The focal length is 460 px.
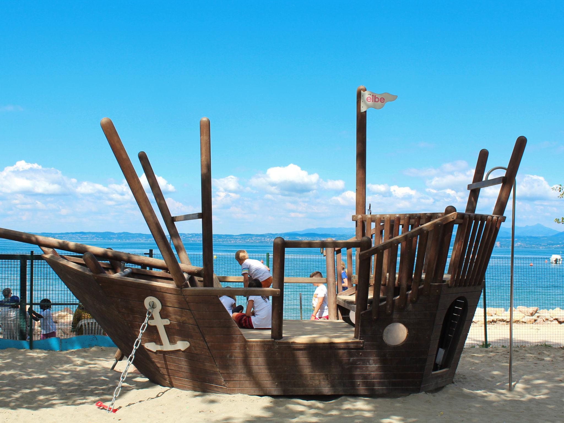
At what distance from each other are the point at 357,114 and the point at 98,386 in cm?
480

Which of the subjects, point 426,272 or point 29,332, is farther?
point 29,332

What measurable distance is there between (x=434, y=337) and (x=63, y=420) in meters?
3.80

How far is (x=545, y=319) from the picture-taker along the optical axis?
13.7 metres

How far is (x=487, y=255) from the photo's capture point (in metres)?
5.27

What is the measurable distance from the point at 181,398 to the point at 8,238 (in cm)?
251

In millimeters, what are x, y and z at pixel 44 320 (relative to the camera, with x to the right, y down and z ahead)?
(-4404, 2027, 8469)

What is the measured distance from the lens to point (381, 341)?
184 inches

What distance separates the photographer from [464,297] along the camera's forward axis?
16.9 ft

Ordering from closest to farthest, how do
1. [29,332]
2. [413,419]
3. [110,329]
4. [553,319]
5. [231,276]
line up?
1. [413,419]
2. [110,329]
3. [231,276]
4. [29,332]
5. [553,319]

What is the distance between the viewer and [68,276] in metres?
4.84

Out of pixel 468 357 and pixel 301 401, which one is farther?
pixel 468 357

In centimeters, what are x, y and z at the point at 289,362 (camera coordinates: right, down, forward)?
(7, 154, 465)

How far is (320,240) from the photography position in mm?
4605

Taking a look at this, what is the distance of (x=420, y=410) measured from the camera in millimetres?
4578

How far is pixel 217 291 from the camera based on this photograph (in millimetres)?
4438

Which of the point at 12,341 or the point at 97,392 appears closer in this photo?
the point at 97,392

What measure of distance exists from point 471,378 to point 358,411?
100 inches

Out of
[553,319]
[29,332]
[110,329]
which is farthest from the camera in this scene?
[553,319]

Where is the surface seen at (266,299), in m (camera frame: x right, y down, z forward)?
(-0.18, 1.05, 5.42)

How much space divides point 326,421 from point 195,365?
4.83ft

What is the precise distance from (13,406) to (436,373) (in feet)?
15.1

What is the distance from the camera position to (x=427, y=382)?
4965 millimetres
